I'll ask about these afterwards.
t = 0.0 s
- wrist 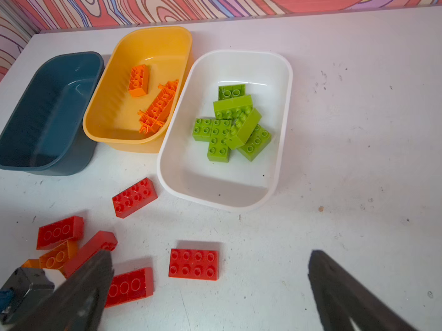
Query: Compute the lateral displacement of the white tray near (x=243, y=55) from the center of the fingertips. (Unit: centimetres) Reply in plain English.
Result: I need to move sideways to line up with the white tray near (x=243, y=55), and the move is 6.5 cm to the right.
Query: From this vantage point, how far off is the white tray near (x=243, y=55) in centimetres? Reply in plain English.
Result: The camera sees the white tray near (x=243, y=55) at a depth of 35.6 cm.
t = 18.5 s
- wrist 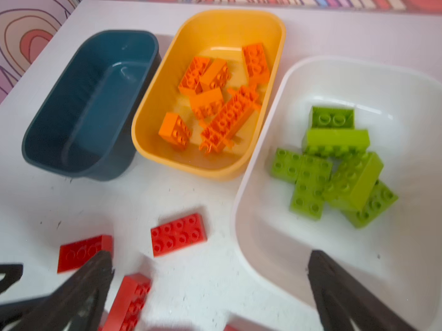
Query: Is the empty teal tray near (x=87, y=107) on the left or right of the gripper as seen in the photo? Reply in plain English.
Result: The empty teal tray near (x=87, y=107) lies to the gripper's left.
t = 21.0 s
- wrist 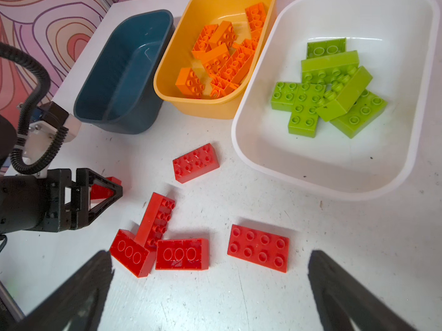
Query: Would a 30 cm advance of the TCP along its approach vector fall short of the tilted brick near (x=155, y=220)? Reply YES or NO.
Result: NO
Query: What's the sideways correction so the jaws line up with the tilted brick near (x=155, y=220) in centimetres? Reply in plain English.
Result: Centering the tool tip on the tilted brick near (x=155, y=220) calls for a sideways translation of 6.6 cm to the left.
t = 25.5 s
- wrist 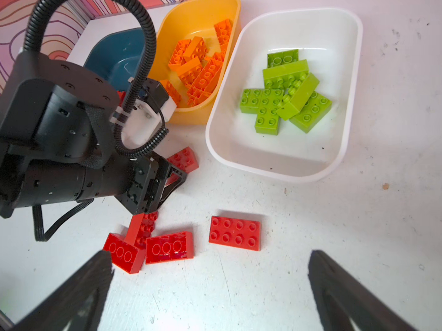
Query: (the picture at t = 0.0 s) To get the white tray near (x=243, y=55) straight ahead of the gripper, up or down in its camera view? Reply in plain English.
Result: In the wrist camera image, pointing straight at the white tray near (x=243, y=55) requires the gripper to move up.
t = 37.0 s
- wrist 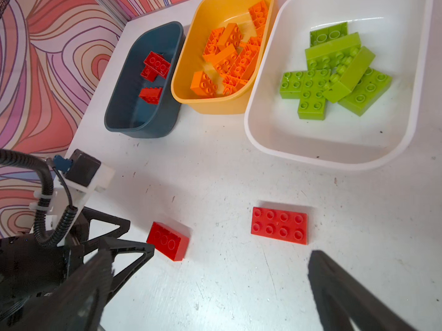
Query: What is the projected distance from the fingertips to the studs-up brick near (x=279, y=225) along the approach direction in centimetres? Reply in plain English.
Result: Along the gripper's pointing direction, the studs-up brick near (x=279, y=225) lies ahead of the fingertips by 11.9 cm.
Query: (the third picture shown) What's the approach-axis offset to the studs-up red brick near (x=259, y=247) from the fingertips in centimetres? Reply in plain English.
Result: The axial distance from the jaws to the studs-up red brick near (x=259, y=247) is 9.4 cm.
